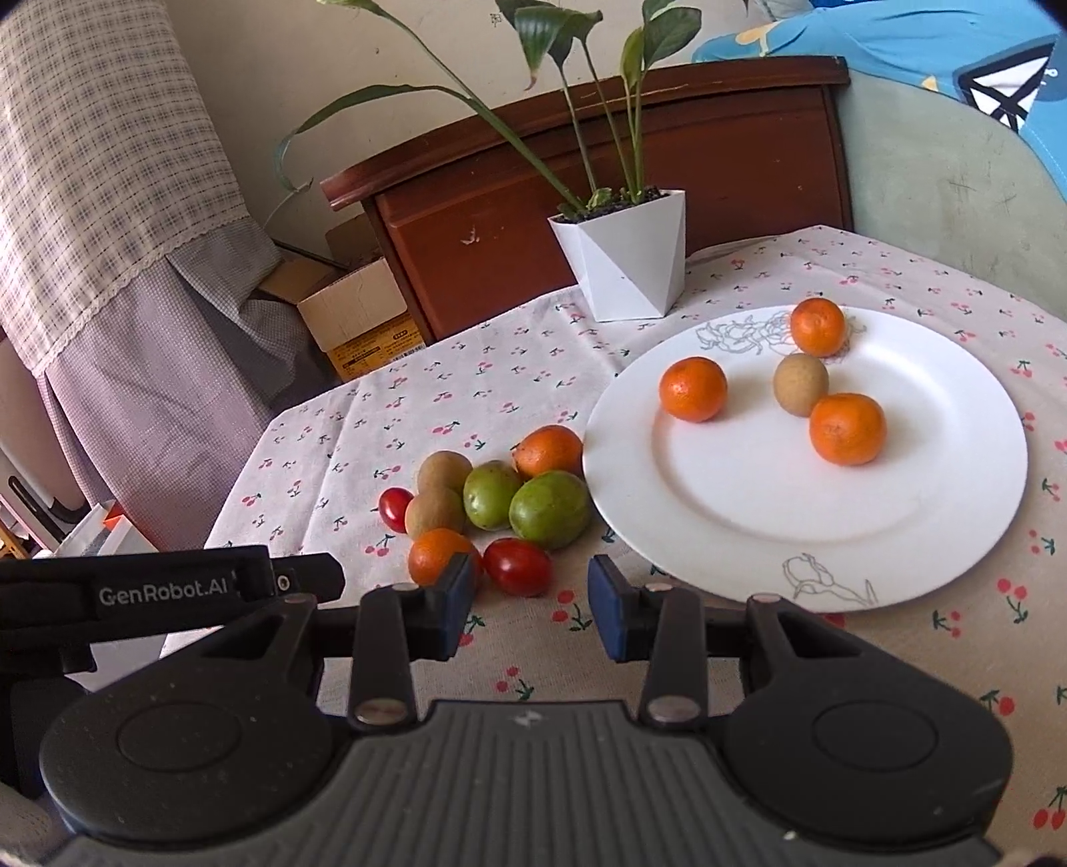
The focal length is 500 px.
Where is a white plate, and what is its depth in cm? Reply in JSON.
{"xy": [731, 504], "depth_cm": 17.5}
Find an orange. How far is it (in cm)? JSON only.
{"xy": [846, 425], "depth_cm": 15.4}
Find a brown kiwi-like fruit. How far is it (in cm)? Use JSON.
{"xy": [439, 507], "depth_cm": 20.7}
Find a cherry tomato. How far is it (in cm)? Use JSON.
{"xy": [517, 564], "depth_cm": 17.4}
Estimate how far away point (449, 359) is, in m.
0.394
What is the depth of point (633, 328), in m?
0.338
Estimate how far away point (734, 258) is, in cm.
38.5
